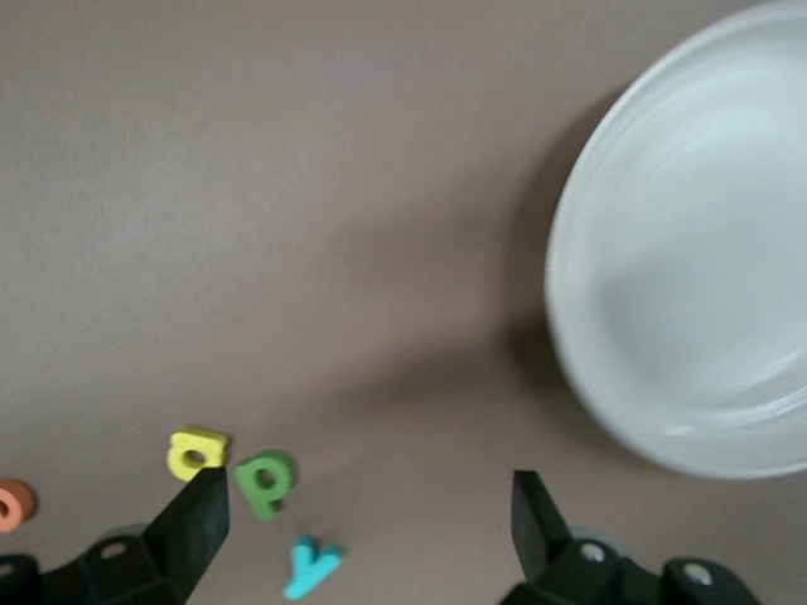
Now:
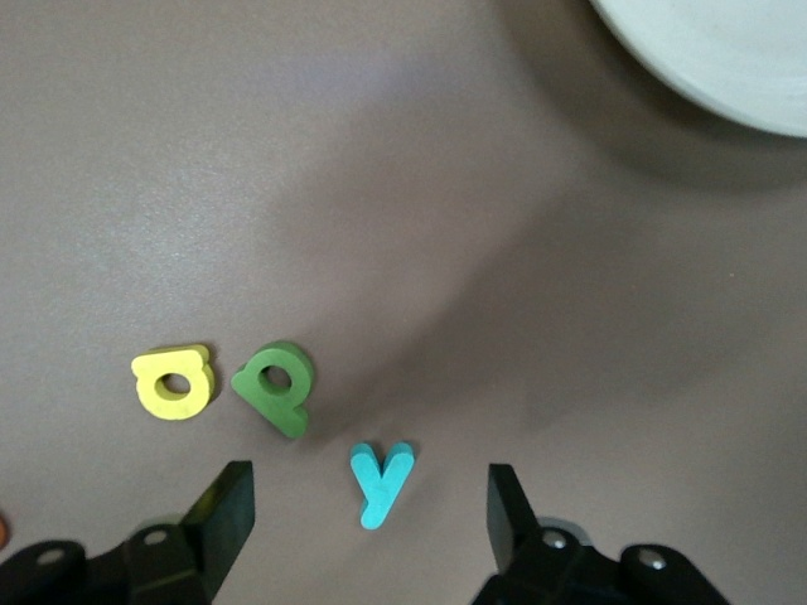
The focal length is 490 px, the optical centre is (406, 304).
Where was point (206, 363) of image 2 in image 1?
[222, 450]
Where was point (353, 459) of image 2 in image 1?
[296, 548]
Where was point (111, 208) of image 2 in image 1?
[198, 329]
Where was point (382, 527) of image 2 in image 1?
[300, 600]
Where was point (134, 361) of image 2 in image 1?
[173, 434]
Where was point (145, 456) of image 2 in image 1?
[152, 495]
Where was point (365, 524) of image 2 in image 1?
[286, 595]
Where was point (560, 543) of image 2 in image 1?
on the gripper
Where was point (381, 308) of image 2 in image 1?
[355, 452]
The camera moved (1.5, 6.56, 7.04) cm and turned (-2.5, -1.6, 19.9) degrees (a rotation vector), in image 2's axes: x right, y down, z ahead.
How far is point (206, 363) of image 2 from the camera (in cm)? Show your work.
Match in image 1: (222, 450)
Lens distortion: small
Without the rotation = (222, 450) rotated by (2.5, 1.6, -19.9) degrees = (295, 476)
Disparity in y = 476 - 363 = 113 px
Pixels from centre = 476 - 304 = 172 px
Depth = (focal length · move down - pixels from centre · move ahead) / disparity = (490 · 6.56 - 172 · 7.04) / 113 = (3214.4 - 1210.88) / 113 = 2003.52 / 113 = 17.7 cm
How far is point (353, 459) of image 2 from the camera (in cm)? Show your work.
Match in image 1: (296, 548)
Lens distortion: small
Without the rotation = (296, 548) rotated by (2.5, 1.6, -19.9) degrees = (396, 541)
Disparity in y = 541 - 459 = 82 px
Pixels from centre = 541 - 304 = 237 px
Depth = (focal length · move down - pixels from centre · move ahead) / disparity = (490 · 6.56 - 237 · 7.04) / 82 = (3214.4 - 1668.48) / 82 = 1545.92 / 82 = 18.9 cm
